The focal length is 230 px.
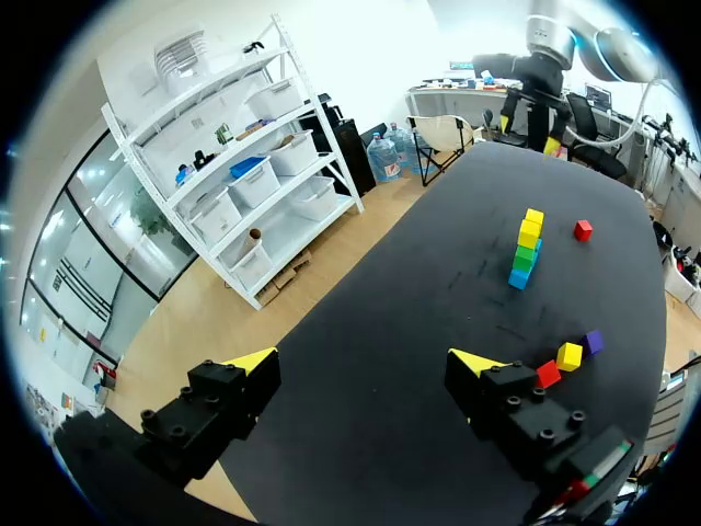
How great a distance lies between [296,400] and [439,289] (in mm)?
293

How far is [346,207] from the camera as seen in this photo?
5.751 feet

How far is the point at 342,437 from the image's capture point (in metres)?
0.254

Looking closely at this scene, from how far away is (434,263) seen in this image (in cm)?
40.3

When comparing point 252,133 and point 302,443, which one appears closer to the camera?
point 302,443

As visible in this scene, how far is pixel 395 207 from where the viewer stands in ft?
5.834

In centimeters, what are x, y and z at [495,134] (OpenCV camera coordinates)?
(116.1, -115.3, 149.5)

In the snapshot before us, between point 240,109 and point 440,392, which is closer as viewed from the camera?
point 440,392

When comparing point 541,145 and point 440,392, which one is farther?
point 541,145

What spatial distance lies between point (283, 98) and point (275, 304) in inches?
52.81

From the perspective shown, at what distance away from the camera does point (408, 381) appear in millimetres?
286

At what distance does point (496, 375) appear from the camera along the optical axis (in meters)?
0.069

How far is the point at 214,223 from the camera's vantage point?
1.095 meters

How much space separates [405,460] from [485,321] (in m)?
0.227

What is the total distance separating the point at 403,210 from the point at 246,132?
1.253 meters

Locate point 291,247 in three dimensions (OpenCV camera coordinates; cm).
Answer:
(-48.6, -14.6, 156.9)

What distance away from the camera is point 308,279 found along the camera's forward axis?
1.550 meters

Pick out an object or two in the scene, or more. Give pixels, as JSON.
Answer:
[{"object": "lone red cube", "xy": [583, 229]}]
